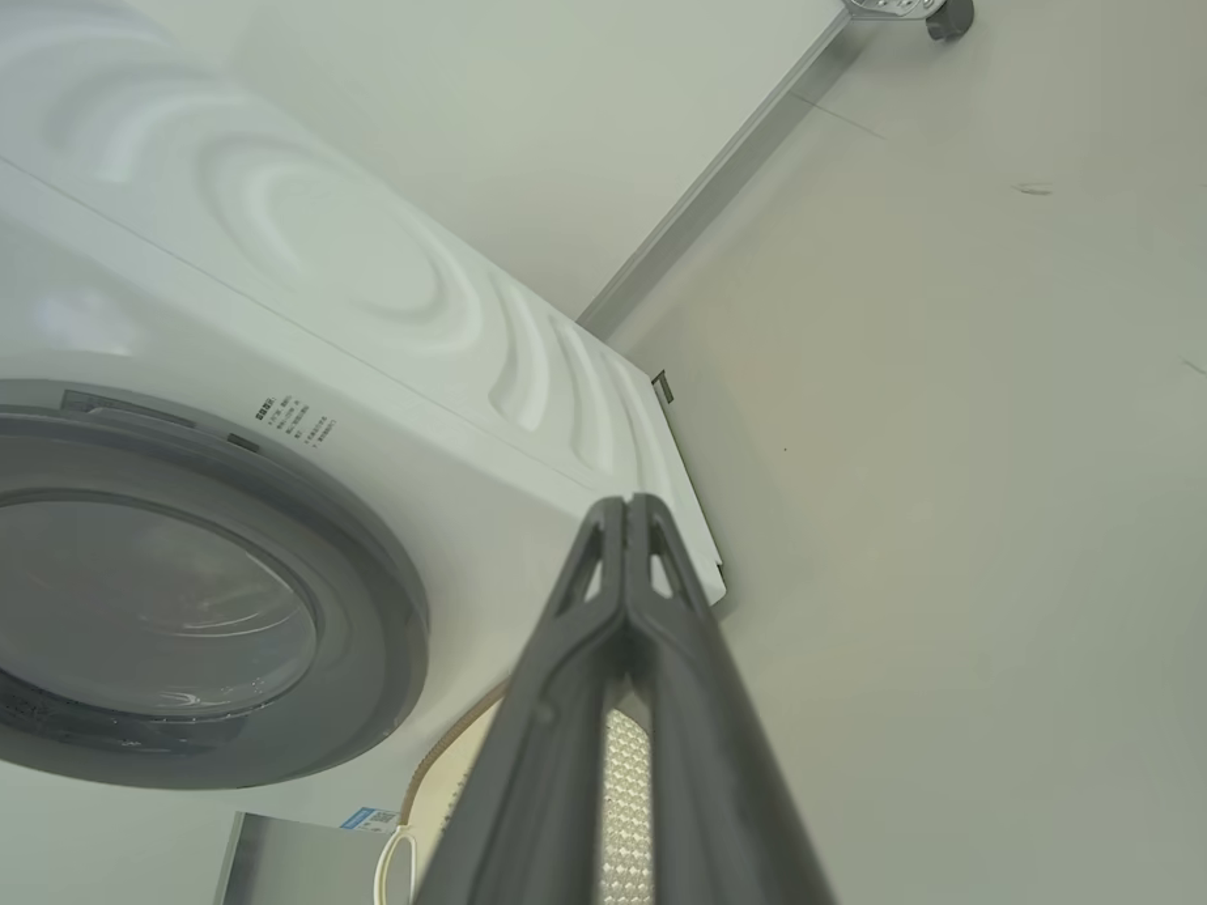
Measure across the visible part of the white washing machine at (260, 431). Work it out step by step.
Physical size ≈ 74.6 cm
Edge pixels: (260, 101), (260, 811)
Size in the image = 811 − 101 = 710 px
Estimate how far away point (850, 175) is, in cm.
86.8
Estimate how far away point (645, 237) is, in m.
1.09
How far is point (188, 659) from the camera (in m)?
0.61
